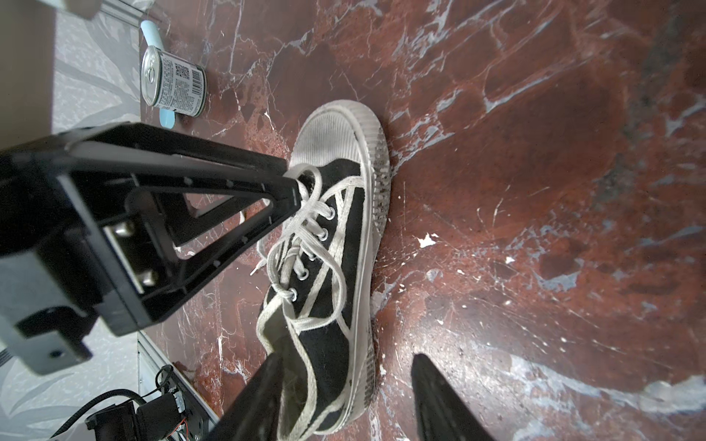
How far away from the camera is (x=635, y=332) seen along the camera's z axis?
122 mm

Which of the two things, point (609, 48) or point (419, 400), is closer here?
point (419, 400)

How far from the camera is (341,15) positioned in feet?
0.732

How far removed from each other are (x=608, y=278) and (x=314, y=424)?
18.6 cm

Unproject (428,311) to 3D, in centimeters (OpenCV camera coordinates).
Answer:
(6.3, 6.2, 18.4)

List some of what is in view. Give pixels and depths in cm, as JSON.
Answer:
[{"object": "toe cap", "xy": [332, 126], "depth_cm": 18.2}, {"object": "eyelets", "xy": [324, 233], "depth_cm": 17.9}]

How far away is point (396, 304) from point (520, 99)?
0.153m

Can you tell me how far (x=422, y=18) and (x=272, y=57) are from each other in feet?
0.584

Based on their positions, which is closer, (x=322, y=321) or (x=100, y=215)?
(x=100, y=215)

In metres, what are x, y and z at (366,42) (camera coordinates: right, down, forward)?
(0.019, -0.141, 0.208)

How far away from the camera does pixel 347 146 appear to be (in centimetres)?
17.5

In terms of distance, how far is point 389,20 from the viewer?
195mm

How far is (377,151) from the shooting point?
0.590ft

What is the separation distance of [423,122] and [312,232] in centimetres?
11.1

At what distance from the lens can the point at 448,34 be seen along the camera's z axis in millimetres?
169

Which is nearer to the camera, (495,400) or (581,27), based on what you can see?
(581,27)

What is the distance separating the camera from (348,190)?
0.172 metres

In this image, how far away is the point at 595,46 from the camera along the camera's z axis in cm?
12.7
